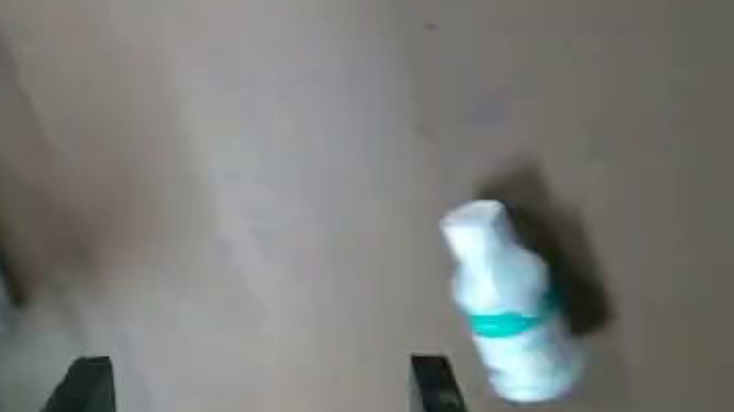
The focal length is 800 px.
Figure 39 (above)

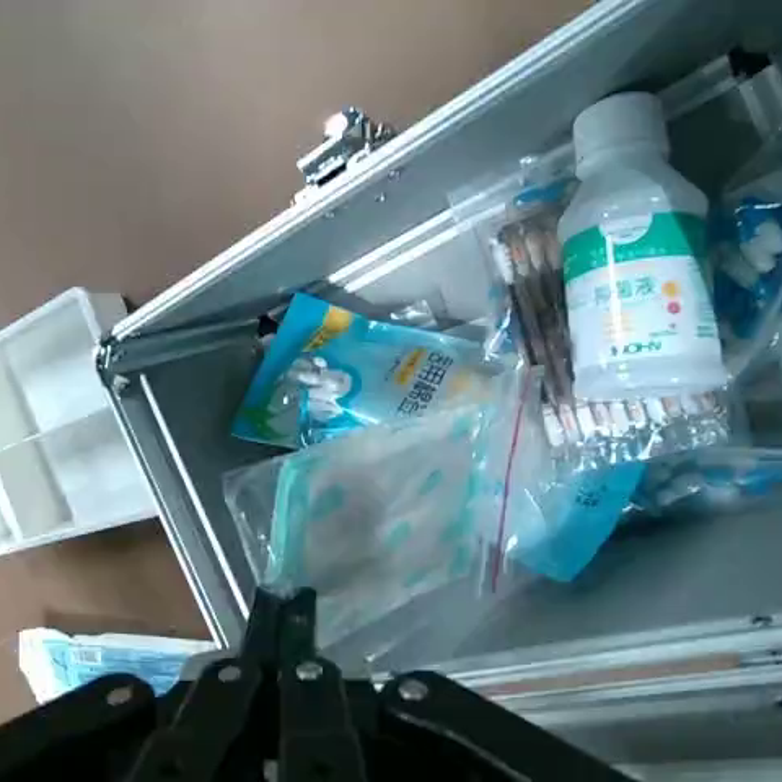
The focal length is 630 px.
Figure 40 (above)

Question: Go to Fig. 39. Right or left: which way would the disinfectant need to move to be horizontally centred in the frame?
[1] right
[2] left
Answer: 2

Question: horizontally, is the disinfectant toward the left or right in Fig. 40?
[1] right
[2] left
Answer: 1

